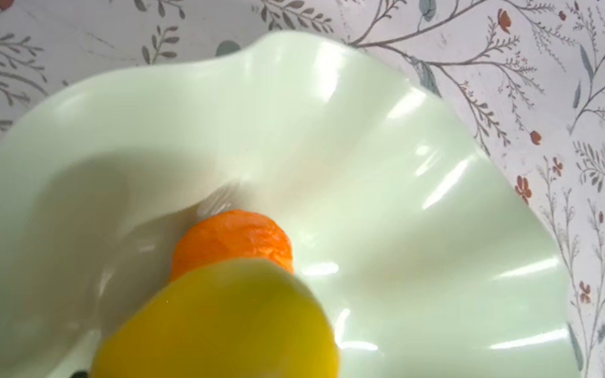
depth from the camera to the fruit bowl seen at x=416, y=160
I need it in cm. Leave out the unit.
15.8
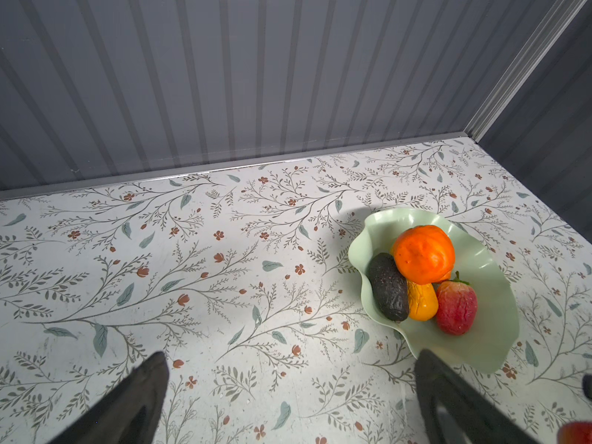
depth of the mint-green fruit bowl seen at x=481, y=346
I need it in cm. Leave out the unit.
31.8
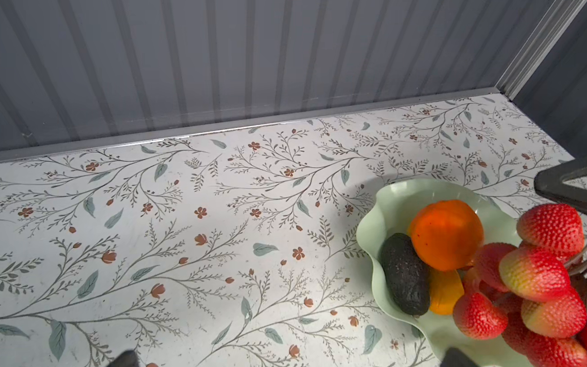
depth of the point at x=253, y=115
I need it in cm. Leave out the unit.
57.6
